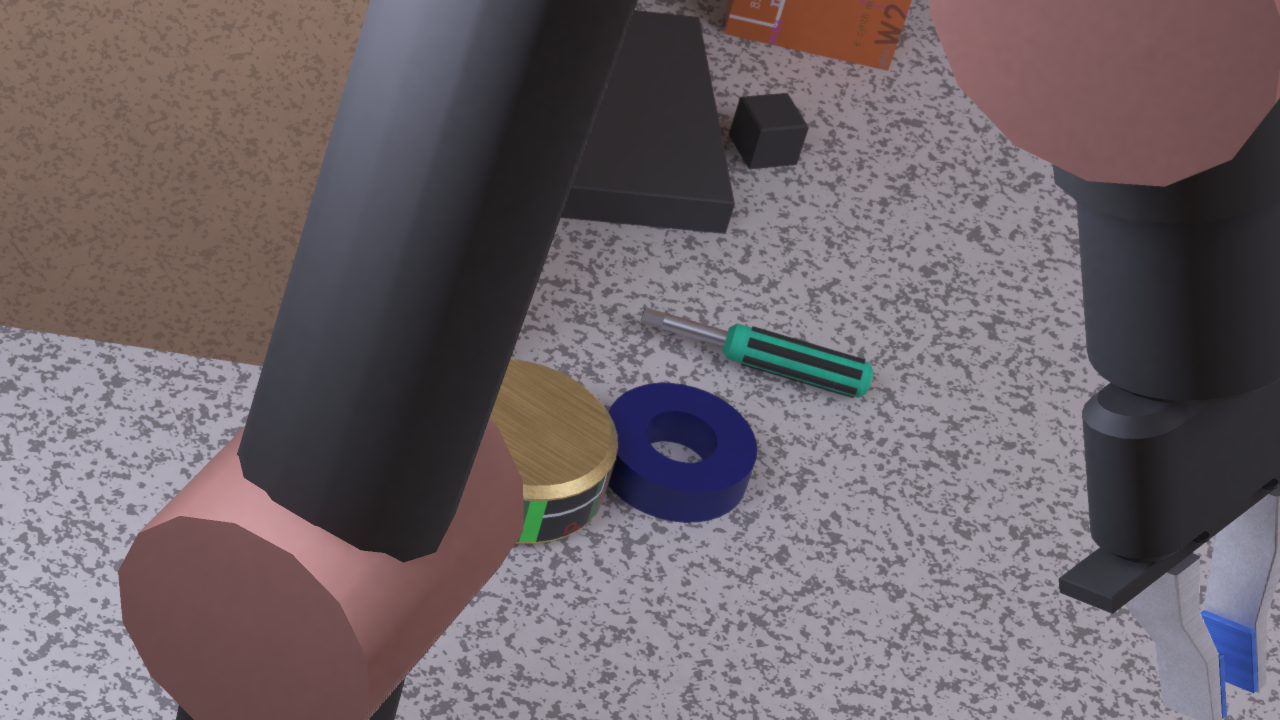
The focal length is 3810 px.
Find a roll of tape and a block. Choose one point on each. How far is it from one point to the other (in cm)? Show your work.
Roll of tape: at (691, 429), depth: about 167.9 cm
Block: at (768, 130), depth: about 182.5 cm
Gap across the image: about 14.6 cm
Depth gap = 182.5 - 167.9 = 14.6 cm
Total distance = sqrt(gap across the image^2 + depth gap^2) = sqrt(14.6^2 + 14.6^2) = 20.6 cm
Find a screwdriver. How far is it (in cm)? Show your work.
Location: (776, 354)
Edges: (642, 314), (870, 382)
Size in pixels = sqrt((870 - 642)^2 + (382 - 314)^2) = 238 px
True size: about 10.8 cm
Depth = focal length * true size / size in pixels = 3810 * 10.8 / 238 = 172.9 cm
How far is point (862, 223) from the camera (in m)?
1.829
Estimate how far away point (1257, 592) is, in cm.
115.2
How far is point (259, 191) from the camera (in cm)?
159.7
